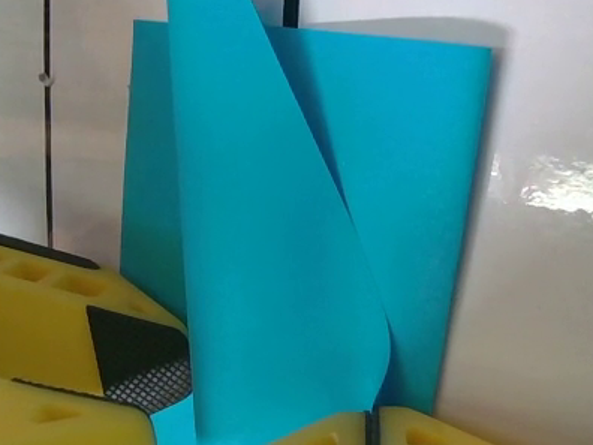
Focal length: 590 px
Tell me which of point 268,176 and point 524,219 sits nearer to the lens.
Point 524,219.
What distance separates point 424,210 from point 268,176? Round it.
3 cm.
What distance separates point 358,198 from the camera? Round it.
9 cm.
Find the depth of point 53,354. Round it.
13 cm.
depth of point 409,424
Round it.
8 cm.
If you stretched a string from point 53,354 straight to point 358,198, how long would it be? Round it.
8 cm.
